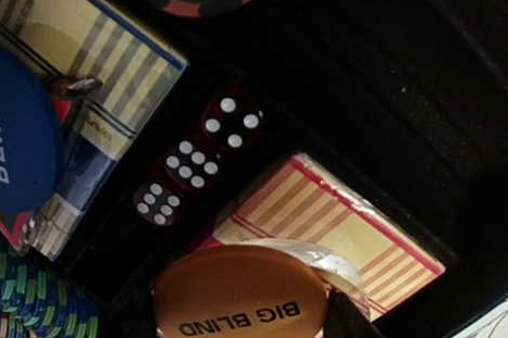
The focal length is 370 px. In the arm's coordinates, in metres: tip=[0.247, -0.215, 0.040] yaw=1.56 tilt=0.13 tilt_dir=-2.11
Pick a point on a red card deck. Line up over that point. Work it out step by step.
Red card deck: at (364, 235)
Where the gripper would land: (240, 310)
Offset right in the picture ≈ 0.033 m
Offset up in the picture ≈ 0.019 m
Picture right, in the arm's axes = (cos(yaw), sin(yaw)) = (cos(1.56), sin(1.56)) = (0.011, 1.000)
Picture up, in the arm's axes = (-sin(yaw), cos(yaw)) = (-1.000, 0.011)
Move = offset right × picture right + offset up × picture up = 0.033 × (0.011, 1.000) + 0.019 × (-1.000, 0.011) = (-0.019, 0.033) m
Target = tip + move = (0.247, -0.215) + (-0.019, 0.033) = (0.228, -0.182) m
Distance to move = √((-0.019)² + 0.033²) = 0.038 m
Lined up to begin with (within 0.02 m)? 0.038 ≥ 0.02, so no
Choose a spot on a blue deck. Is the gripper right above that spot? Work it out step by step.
Blue deck: at (85, 47)
Where the gripper would land: (240, 310)
Offset right in the picture ≈ -0.040 m
Offset up in the picture ≈ 0.069 m
Picture right, in the arm's axes = (cos(yaw), sin(yaw)) = (cos(1.56), sin(1.56)) = (0.011, 1.000)
Picture up, in the arm's axes = (-sin(yaw), cos(yaw)) = (-1.000, 0.011)
Move = offset right × picture right + offset up × picture up = -0.040 × (0.011, 1.000) + 0.069 × (-1.000, 0.011) = (-0.069, -0.039) m
Target = tip + move = (0.247, -0.215) + (-0.069, -0.039) = (0.178, -0.254) m
Distance to move = √((-0.069)² + (-0.039)²) = 0.079 m
Lined up (within 0.02 m)? 0.079 ≥ 0.02, so no
